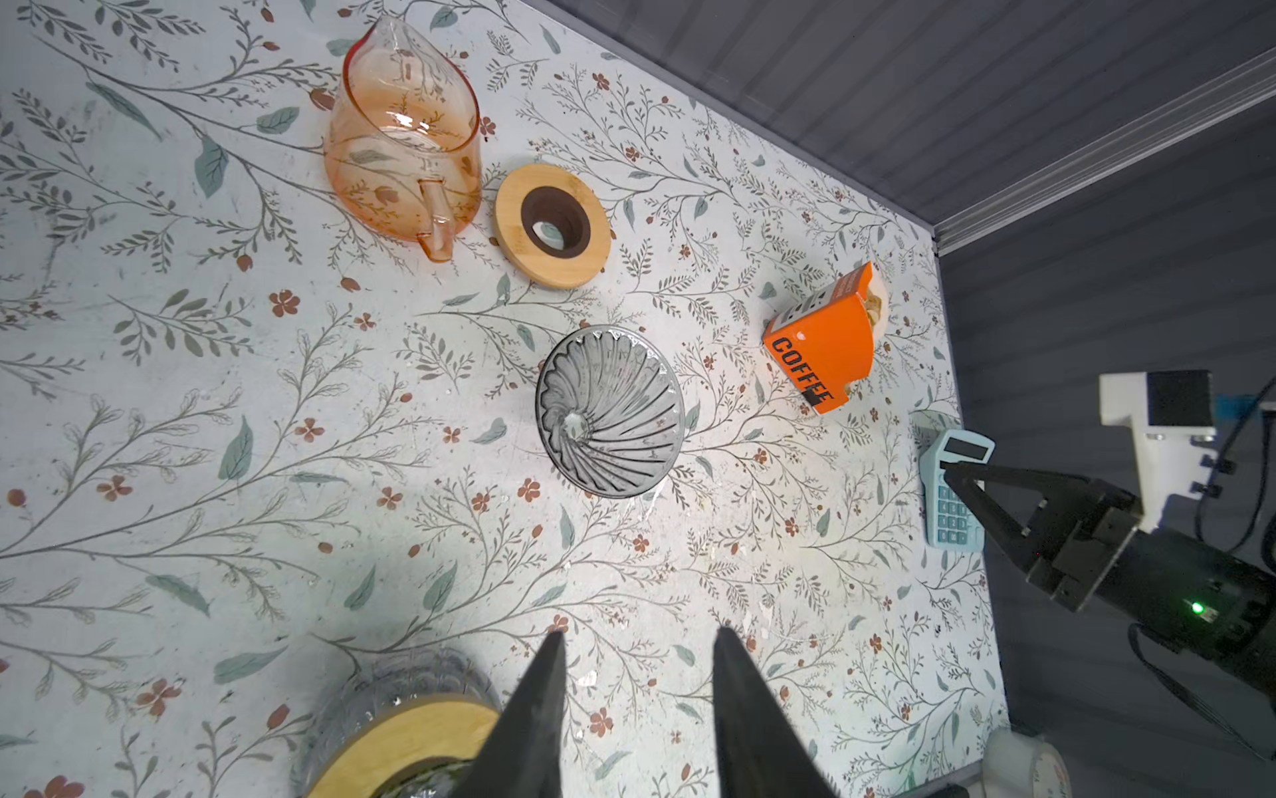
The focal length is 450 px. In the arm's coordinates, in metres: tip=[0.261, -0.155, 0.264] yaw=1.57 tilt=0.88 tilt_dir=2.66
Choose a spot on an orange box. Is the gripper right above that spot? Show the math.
Orange box: pixel (821, 336)
Where the gripper would land: (455, 578)
Error right in the picture ≈ 0.317 m
Error up in the picture ≈ 0.205 m
Picture right, in the arm's axes = (cos(yaw), sin(yaw)) = (cos(1.57), sin(1.57)) = (0.001, 1.000)
Picture up, in the arm's axes = (-sin(yaw), cos(yaw)) = (-1.000, 0.001)
Move = error right × picture right + error up × picture up = 0.317 × (0.001, 1.000) + 0.205 × (-1.000, 0.001) = (-0.205, 0.317) m
Target = tip + move = (0.261, -0.155) + (-0.205, 0.317) = (0.056, 0.162) m
Distance to move = √((-0.205)² + 0.317²) = 0.378 m
Lined up (within 0.02 m)? 0.378 ≥ 0.02, so no
